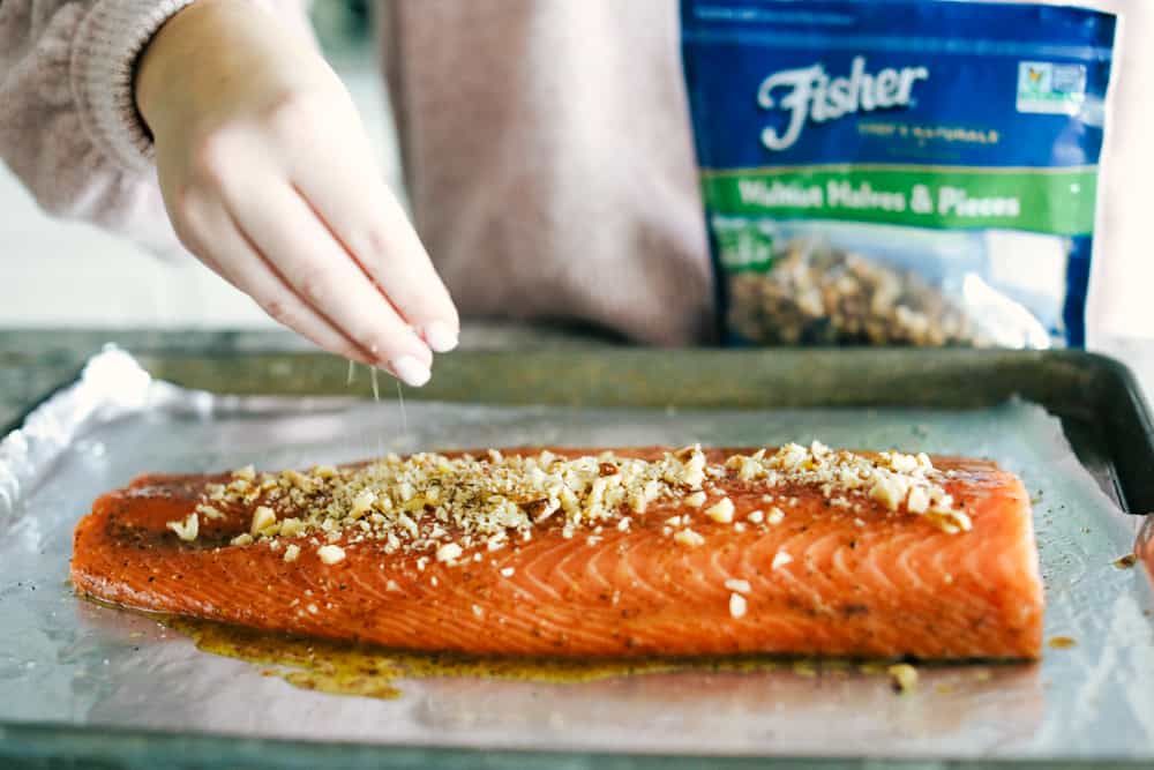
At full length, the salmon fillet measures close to 0.340m.
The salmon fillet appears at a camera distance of 0.611m.
